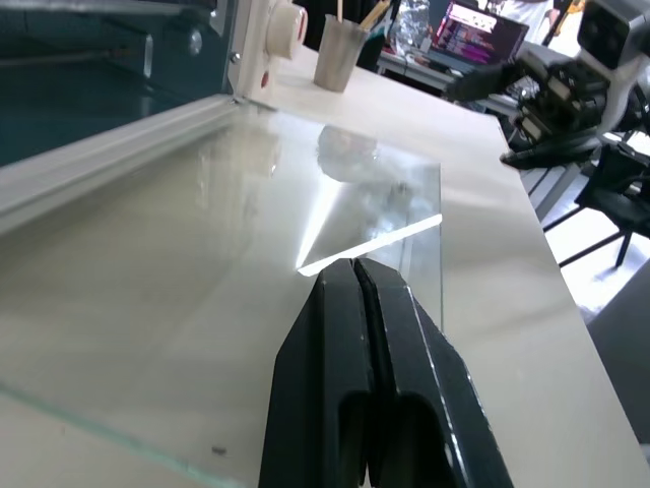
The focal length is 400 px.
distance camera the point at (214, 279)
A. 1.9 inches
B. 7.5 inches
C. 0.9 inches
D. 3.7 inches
B
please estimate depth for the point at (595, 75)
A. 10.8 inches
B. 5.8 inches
A
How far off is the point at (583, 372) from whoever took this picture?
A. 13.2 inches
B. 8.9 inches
B
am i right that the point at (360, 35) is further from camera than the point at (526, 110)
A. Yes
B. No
A
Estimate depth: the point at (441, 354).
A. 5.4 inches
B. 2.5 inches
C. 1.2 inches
B
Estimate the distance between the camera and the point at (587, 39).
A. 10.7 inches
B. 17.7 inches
A
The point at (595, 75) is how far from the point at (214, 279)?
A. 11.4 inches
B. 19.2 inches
A
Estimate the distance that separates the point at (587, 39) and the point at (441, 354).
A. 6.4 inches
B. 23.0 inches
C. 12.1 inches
C
